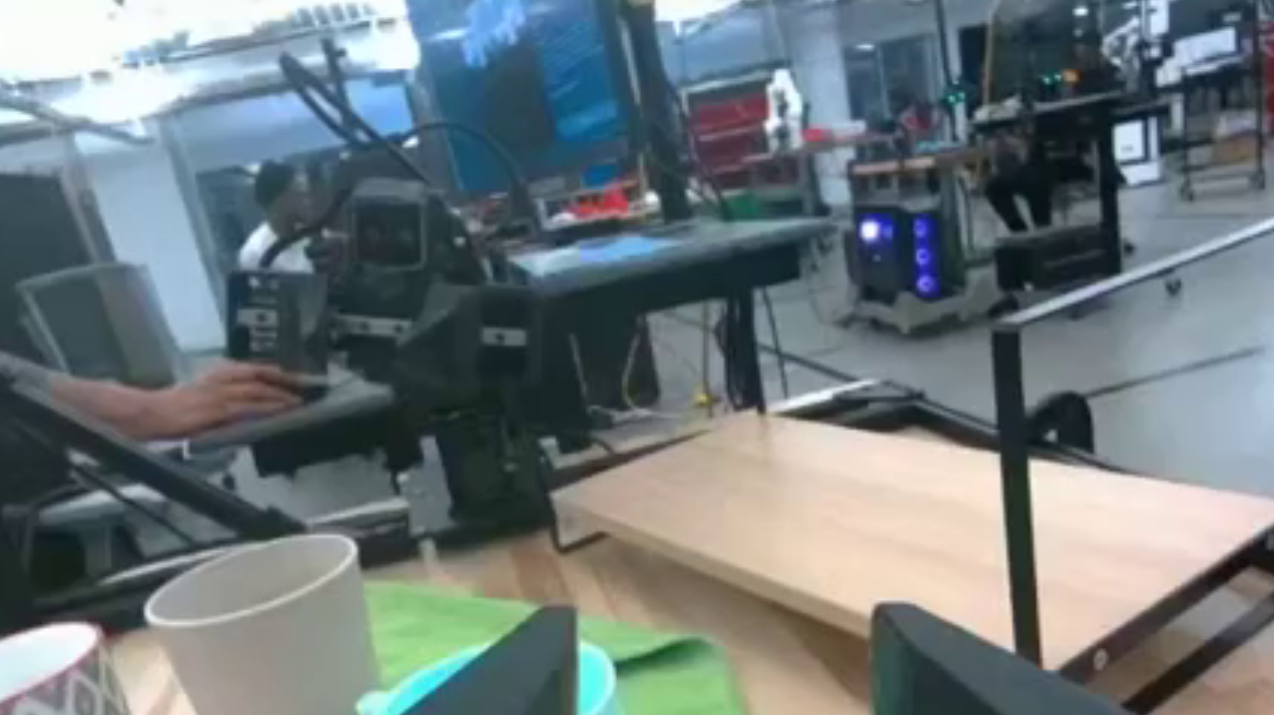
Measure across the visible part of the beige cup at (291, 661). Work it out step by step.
Actual size ≈ 8.2 cm
Edges: (189, 702), (368, 631)
Size in pixels = √((368 − 189)² + (702 − 631)²) = 193 px
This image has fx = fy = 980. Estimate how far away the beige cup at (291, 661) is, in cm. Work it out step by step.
Distance from the camera = focal length × actual size / size in pixels = 980 × 8.2 / 193 = 41.6 cm
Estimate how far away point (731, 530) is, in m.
0.563
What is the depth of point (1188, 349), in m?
3.745
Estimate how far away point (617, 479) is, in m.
0.699
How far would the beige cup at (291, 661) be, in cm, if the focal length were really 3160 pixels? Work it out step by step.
Distance from the camera = focal length × actual size / size in pixels = 3160 × 8.2 / 193 = 134.3 cm
